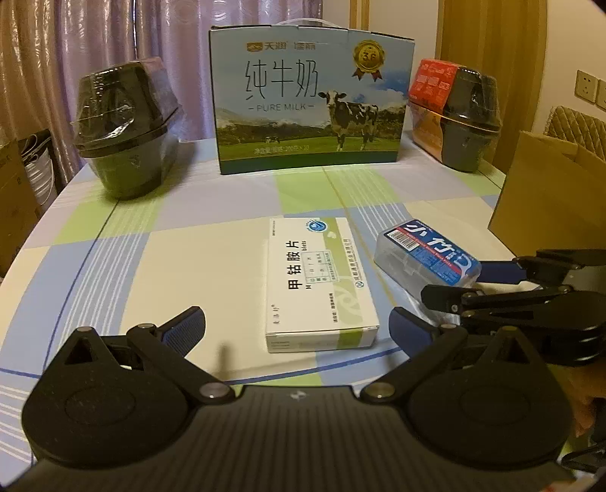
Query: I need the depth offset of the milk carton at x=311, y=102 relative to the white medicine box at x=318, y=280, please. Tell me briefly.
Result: Roughly 13.8 centimetres.
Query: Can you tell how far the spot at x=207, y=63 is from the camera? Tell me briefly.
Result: That's 101.7 centimetres.
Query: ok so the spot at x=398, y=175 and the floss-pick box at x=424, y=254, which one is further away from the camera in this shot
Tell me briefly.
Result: The spot at x=398, y=175 is the farther one.
